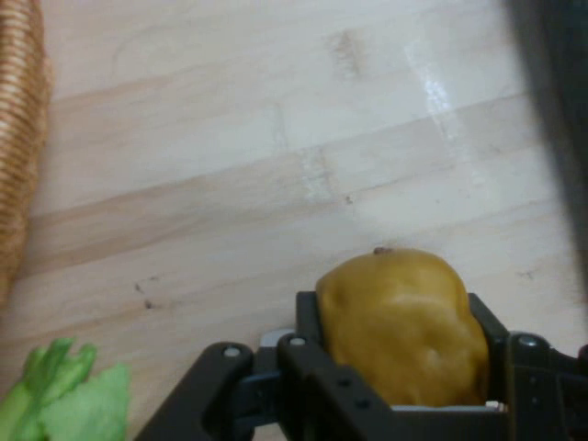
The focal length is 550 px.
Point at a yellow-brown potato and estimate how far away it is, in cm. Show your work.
Pixel: (404, 327)
Edge pixels: (325, 344), (476, 320)
Size in pixels = sqrt((476 - 325)^2 + (344 - 320)^2) = 153 px
Physical size ≈ 4.2 cm
Depth = focal length * physical size / size in pixels = 550 * 4.2 / 153 = 15.1 cm
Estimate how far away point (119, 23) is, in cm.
24.6
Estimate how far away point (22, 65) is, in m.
0.16
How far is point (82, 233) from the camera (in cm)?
23.2
